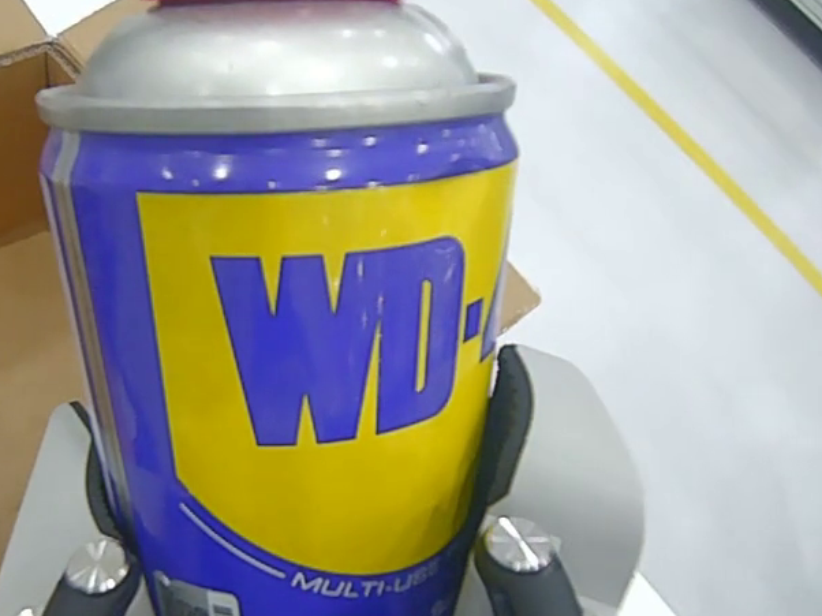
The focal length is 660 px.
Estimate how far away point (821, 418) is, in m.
1.63
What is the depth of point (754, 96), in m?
2.23
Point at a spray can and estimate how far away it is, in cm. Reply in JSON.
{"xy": [279, 170], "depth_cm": 6.7}
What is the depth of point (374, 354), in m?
0.08
